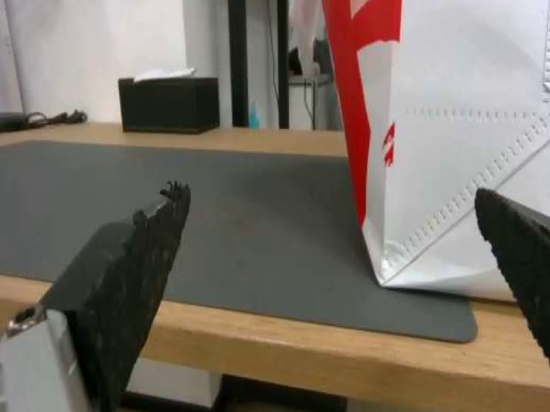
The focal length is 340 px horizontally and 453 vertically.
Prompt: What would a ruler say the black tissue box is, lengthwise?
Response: 22.6 cm

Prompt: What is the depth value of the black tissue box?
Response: 78.8 cm

